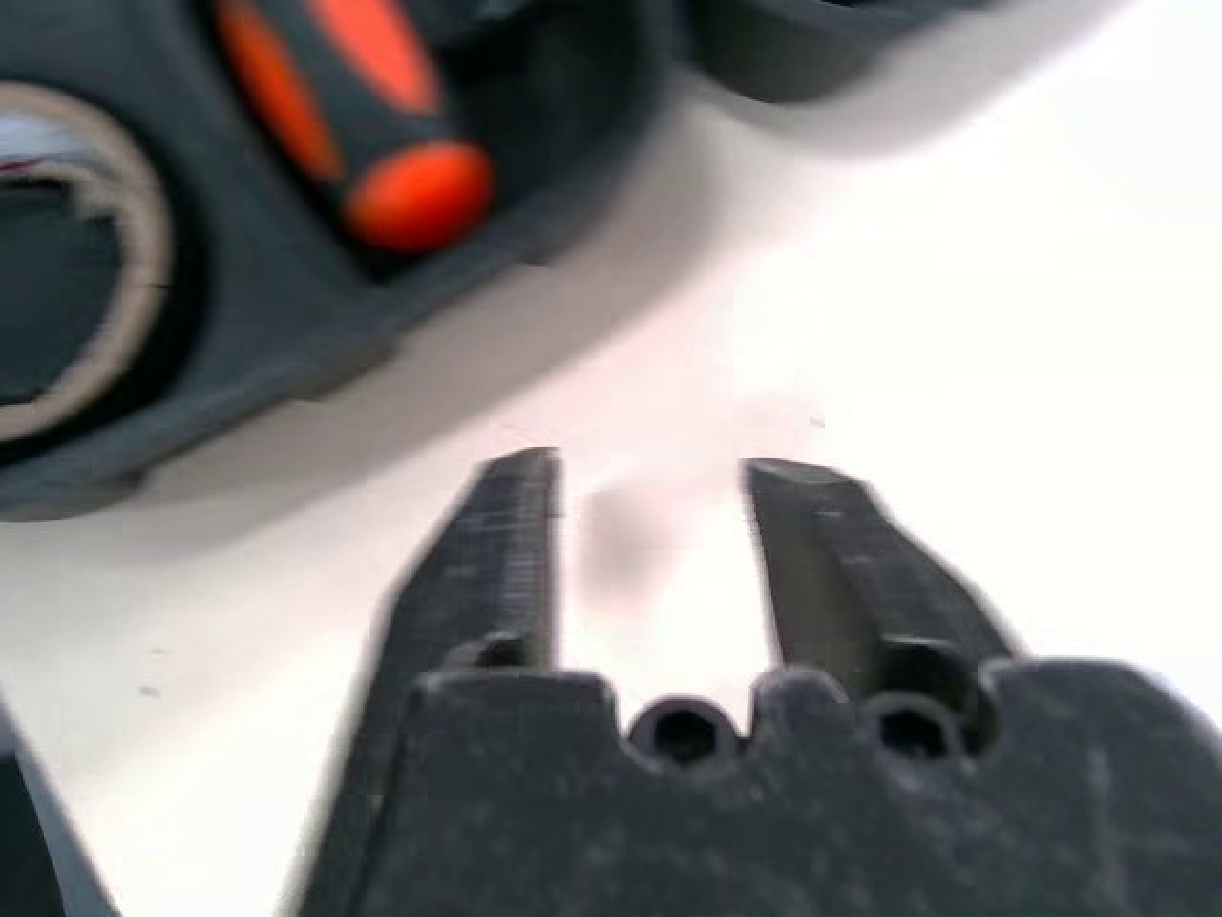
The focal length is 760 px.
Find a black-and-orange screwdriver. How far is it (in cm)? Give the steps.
Position in the image: (337, 75)
Edges: (283, 148), (435, 63)
Size in pixels = sqrt((435 - 283)^2 + (148 - 63)^2) = 174 px
Physical size ≈ 3.0 cm
Distance from the camera = focal length * physical size / size in pixels = 760 * 3.0 / 174 = 13.1 cm
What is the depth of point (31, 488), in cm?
11.7
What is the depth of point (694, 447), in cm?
14.4
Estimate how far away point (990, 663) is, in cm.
6.4
